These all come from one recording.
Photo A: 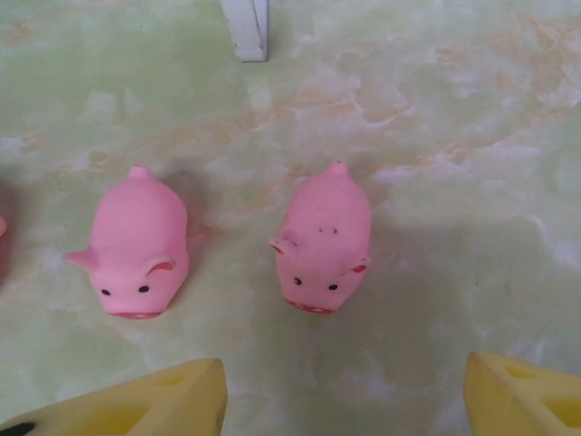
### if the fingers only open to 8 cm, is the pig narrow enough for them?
Yes

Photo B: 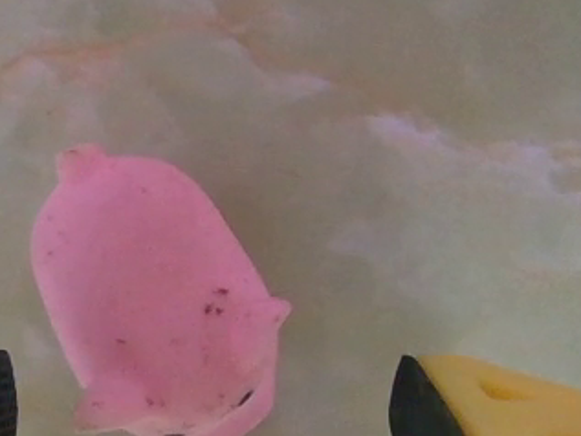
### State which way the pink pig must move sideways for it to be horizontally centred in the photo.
right

